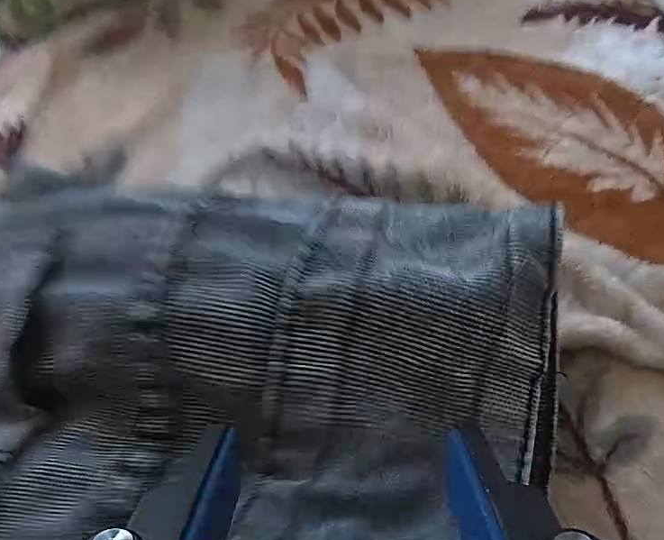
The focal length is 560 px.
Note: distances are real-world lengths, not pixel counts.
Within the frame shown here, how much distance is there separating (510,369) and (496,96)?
0.18 meters

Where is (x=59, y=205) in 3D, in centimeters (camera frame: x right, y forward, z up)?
(-9.6, 17.8, 2.3)

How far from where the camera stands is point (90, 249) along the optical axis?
0.509ft

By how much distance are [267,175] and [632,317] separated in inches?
6.65

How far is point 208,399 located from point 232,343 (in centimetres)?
1.5

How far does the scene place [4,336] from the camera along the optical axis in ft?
0.49

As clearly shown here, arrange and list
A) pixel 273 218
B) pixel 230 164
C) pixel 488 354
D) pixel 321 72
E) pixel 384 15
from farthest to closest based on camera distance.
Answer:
pixel 384 15 → pixel 321 72 → pixel 230 164 → pixel 273 218 → pixel 488 354

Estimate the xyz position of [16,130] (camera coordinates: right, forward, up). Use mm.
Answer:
(-229, 348, 104)

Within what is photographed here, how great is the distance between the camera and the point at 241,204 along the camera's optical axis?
161 mm

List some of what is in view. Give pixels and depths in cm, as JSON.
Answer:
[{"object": "folded grey corduroy pants", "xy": [304, 307], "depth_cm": 13.4}]

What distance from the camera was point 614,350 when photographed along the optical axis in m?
0.17

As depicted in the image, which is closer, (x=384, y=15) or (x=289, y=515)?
(x=289, y=515)

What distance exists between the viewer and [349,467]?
130 mm

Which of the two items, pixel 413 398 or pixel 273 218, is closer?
pixel 413 398

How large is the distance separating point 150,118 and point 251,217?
0.20 metres

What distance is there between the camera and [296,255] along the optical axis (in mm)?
142

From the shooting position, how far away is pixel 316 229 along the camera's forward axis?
150 mm

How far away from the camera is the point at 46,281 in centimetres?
15.4
